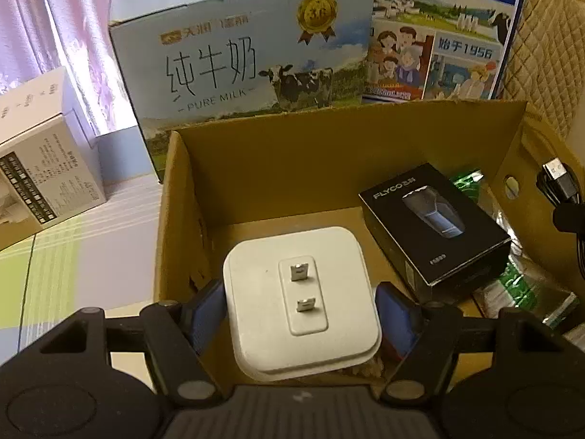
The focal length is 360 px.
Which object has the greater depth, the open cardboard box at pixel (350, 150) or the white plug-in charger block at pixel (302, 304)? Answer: the open cardboard box
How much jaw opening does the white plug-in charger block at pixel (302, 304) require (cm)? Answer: 5.6 cm
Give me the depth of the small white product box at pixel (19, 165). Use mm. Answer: 281 mm
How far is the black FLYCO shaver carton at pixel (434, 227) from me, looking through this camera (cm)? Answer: 26.9 cm
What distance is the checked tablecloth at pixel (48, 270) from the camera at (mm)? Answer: 316 mm
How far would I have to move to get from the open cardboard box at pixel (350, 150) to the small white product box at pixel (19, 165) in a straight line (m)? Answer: 0.332 m
